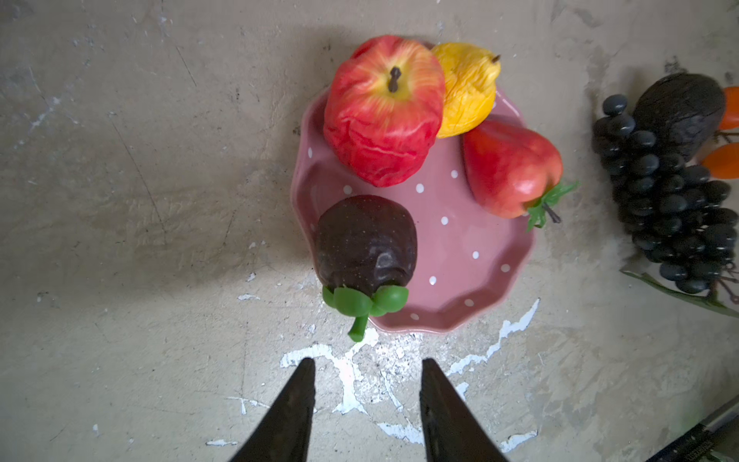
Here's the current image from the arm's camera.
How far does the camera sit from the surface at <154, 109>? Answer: around 6.4 in
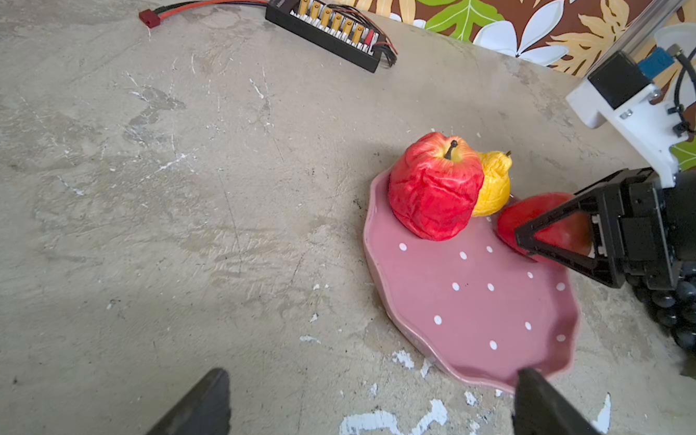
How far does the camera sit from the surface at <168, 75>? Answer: around 11.7 in
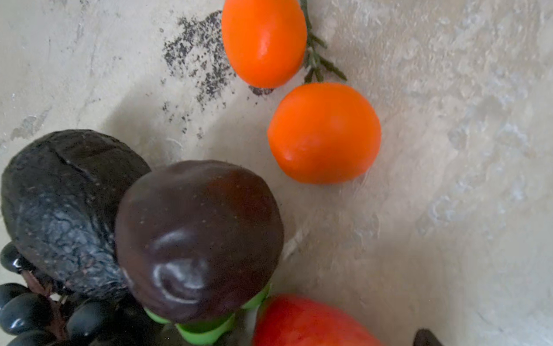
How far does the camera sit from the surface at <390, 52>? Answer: around 5.2 in
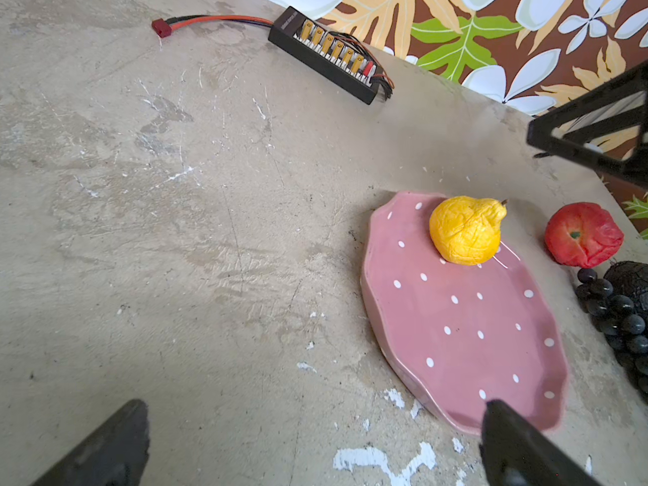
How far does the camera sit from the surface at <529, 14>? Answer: around 21.3 in
